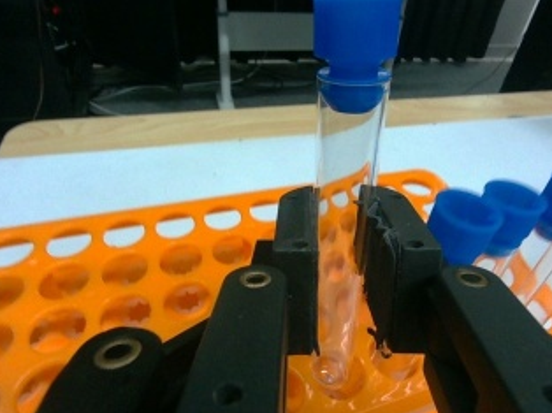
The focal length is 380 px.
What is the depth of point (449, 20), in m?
2.21
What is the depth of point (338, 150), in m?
0.07
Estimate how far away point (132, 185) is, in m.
0.27
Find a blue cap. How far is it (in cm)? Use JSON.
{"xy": [466, 220], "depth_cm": 8.1}
